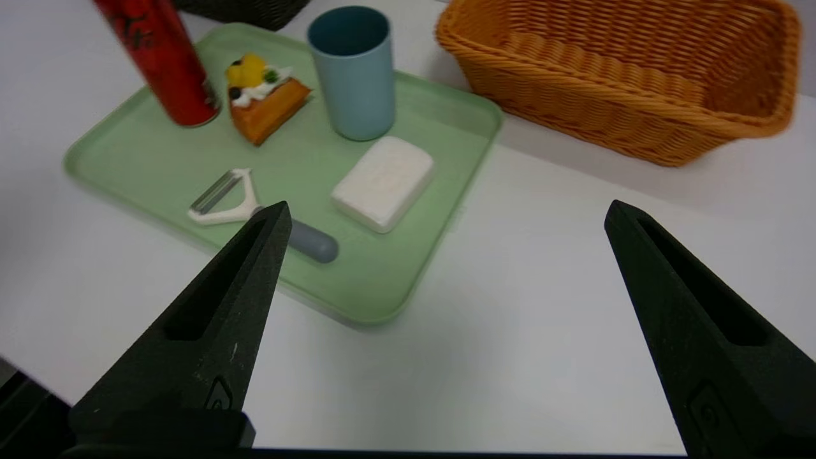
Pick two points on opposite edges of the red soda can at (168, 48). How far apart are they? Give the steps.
True span ≈ 5.2 cm
Edges: (139, 68), (187, 36)
Span in pixels = sqrt((187 - 139)^2 + (68 - 36)^2) = 58 px
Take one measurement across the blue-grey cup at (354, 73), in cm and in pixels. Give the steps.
True span ≈ 6.4 cm
Edges: (318, 77), (393, 70)
Span in pixels = sqrt((393 - 318)^2 + (77 - 70)^2) = 75 px
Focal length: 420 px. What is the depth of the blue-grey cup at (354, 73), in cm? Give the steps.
Depth = focal length * true span / span in pixels = 420 * 6.4 / 75 = 35.8 cm
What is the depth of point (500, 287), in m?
0.332
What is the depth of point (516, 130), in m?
0.420
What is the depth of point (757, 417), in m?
0.063
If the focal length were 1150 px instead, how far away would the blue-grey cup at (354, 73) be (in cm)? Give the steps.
Depth = focal length * true span / span in pixels = 1150 * 6.4 / 75 = 98.1 cm
